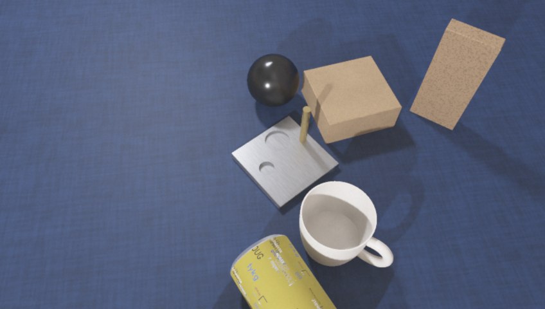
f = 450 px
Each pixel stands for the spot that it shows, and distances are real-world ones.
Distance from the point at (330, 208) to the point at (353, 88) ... 15.7 cm
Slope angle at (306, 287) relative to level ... 28°
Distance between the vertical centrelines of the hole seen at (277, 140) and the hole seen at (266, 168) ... 4.1 cm
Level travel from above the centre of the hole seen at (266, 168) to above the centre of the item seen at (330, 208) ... 11.0 cm
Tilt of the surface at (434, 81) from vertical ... 0°
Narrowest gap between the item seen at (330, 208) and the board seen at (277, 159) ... 2.9 cm
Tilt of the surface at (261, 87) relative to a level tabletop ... 63°
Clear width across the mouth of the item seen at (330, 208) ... 7.2 cm
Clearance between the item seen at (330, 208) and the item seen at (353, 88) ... 8.9 cm
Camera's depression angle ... 57°
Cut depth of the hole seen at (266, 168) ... 0.4 cm
